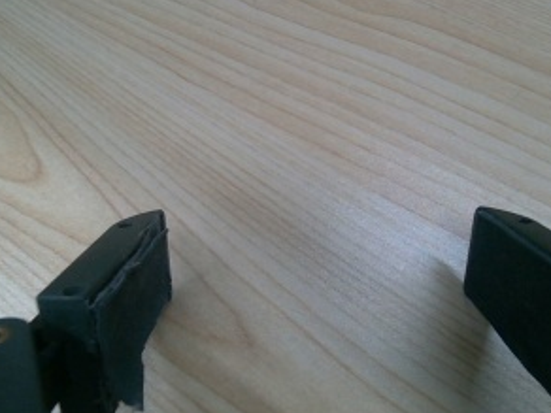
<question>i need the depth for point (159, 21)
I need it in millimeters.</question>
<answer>159mm</answer>
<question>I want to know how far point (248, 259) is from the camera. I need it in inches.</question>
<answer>4.4in</answer>
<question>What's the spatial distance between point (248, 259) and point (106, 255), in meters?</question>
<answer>0.046m</answer>
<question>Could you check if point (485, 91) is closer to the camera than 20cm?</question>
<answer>yes</answer>
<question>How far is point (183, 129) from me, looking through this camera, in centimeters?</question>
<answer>13.3cm</answer>
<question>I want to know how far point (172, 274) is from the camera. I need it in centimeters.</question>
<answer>11.1cm</answer>
